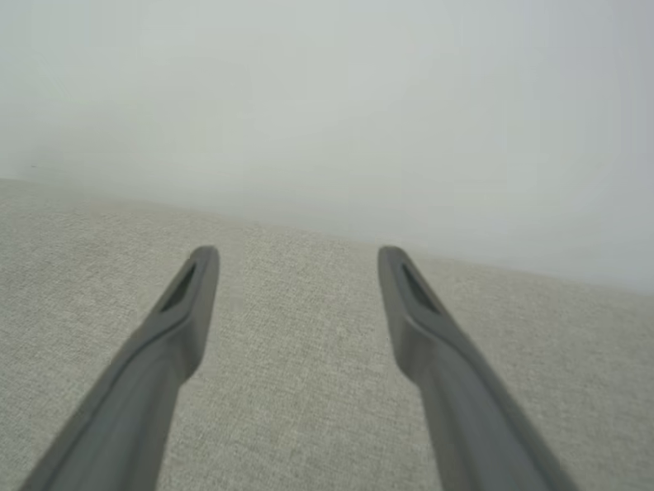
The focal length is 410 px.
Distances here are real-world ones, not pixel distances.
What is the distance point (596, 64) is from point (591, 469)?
1.140ft

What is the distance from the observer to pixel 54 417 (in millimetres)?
196

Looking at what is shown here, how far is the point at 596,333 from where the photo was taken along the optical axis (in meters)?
0.277

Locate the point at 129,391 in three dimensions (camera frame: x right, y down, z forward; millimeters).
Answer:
(-34, 25, 67)

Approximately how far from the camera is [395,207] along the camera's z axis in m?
0.503

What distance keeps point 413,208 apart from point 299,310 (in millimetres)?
269

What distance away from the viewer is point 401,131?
45.4 centimetres

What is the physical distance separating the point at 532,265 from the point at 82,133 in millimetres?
650

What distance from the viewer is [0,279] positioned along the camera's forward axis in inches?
11.27

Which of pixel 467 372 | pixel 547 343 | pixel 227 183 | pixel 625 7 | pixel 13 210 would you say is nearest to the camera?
pixel 467 372

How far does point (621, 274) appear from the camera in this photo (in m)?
0.466

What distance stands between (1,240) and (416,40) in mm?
438

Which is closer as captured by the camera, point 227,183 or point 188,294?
point 188,294

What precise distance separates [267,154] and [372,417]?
379 millimetres

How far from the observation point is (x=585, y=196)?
43.6 cm

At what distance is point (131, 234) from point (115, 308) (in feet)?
0.367

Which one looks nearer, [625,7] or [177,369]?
[177,369]

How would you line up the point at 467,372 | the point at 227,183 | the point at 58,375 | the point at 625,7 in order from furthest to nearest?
the point at 227,183, the point at 625,7, the point at 58,375, the point at 467,372

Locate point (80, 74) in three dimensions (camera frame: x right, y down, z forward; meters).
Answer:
(-0.348, -0.242, 0.532)

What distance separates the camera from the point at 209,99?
498 millimetres

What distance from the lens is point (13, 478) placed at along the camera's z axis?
6.73 inches

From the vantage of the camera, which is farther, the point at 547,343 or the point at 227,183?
the point at 227,183

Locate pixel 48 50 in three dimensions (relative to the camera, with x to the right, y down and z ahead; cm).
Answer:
(-39.4, -27.7, 52.5)
